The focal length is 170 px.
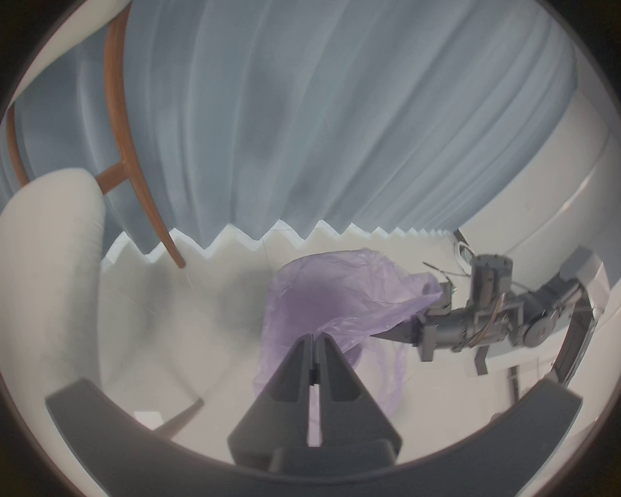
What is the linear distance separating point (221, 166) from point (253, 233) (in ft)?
0.835

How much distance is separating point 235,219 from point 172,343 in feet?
1.447

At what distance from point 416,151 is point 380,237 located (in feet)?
1.832

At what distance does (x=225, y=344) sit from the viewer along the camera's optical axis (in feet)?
1.343

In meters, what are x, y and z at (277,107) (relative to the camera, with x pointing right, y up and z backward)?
(-0.064, 0.270, -0.257)

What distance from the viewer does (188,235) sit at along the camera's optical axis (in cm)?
47.5

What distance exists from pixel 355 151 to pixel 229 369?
680 mm

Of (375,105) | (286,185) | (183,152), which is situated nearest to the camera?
(183,152)

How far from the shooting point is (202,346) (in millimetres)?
380

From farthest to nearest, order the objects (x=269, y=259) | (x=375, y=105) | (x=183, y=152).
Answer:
(x=269, y=259)
(x=375, y=105)
(x=183, y=152)

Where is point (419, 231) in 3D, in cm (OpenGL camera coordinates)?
(92.4, 14.5, -125.9)

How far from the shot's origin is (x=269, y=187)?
1.331ft

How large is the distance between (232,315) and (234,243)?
0.263 metres

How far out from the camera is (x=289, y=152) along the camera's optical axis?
1.170 ft

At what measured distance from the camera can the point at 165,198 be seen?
1.220 ft

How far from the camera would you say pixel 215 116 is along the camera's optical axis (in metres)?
0.239

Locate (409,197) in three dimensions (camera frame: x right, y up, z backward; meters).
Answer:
(0.503, 0.259, -0.755)

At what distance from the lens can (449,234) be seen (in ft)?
5.305

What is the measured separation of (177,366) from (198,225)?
39.6cm

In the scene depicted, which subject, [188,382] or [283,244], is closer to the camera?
[188,382]

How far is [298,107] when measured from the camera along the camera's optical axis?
252 millimetres

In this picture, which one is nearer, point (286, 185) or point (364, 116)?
point (364, 116)

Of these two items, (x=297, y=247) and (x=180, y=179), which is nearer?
(x=180, y=179)
